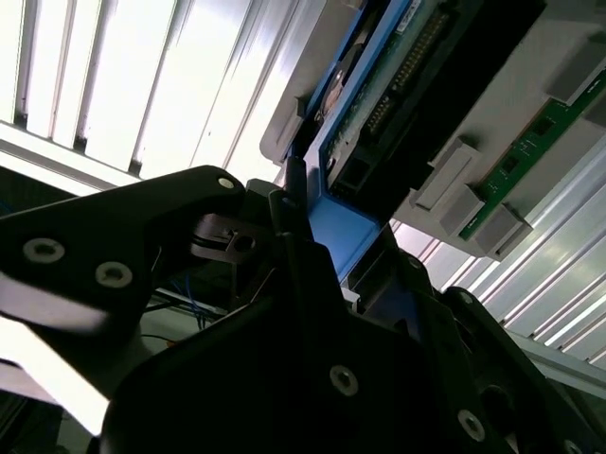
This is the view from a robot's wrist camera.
[request] Compute the depth of the point at (137, 35) in camera coordinates. Reply in plain English.
[reply] It's about 228 mm away.
[request] Could you estimate how far the point at (283, 204) is from the camera? Reply in plain English.
[reply] That's 111 mm.
[request] camera to the point at (361, 114) distance pls
Reply in plain English.
[reply] 115 mm or so.
